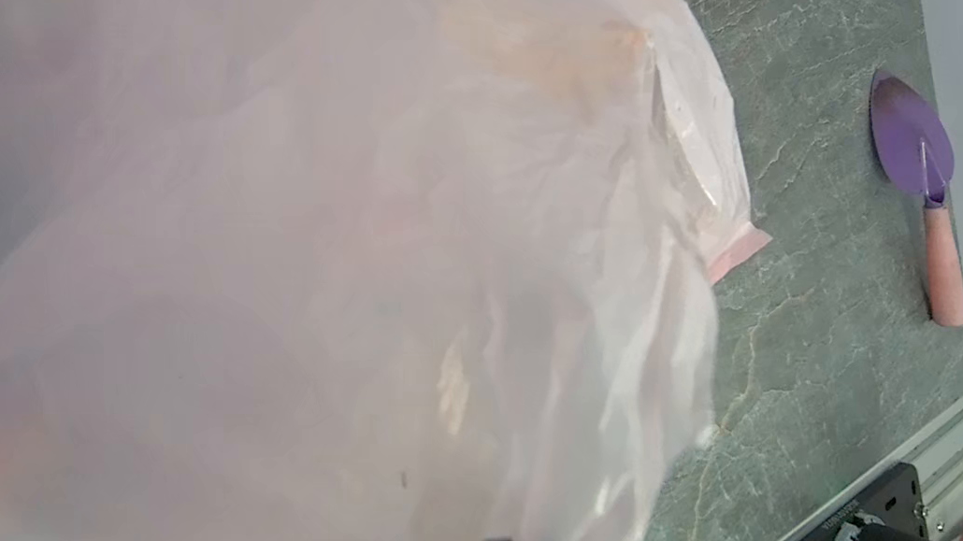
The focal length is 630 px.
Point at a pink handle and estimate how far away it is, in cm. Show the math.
Location: (944, 256)
Edges: (935, 207), (951, 326)
Size in the image = sqrt((951 - 935)^2 + (326 - 207)^2) = 120 px
True size: about 9.8 cm
Depth = focal length * true size / size in the image = 630 * 9.8 / 120 = 51.5 cm
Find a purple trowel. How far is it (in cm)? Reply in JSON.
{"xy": [913, 147], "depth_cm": 52.9}
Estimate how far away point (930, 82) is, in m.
0.592
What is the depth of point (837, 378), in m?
0.482
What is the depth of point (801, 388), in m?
0.460
